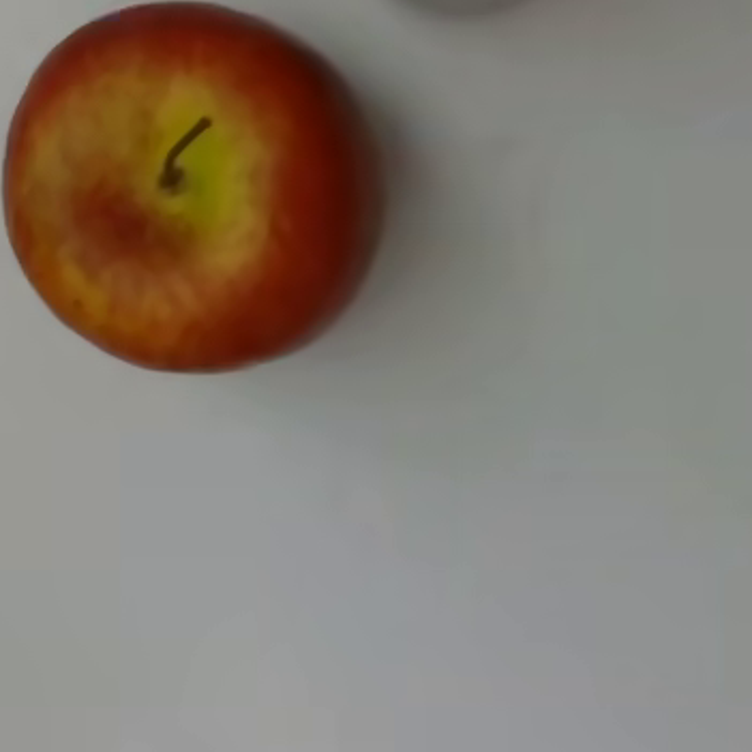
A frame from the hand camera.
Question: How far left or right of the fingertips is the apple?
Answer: left by 4.4 centimetres

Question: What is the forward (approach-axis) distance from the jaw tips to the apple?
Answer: 14.3 centimetres

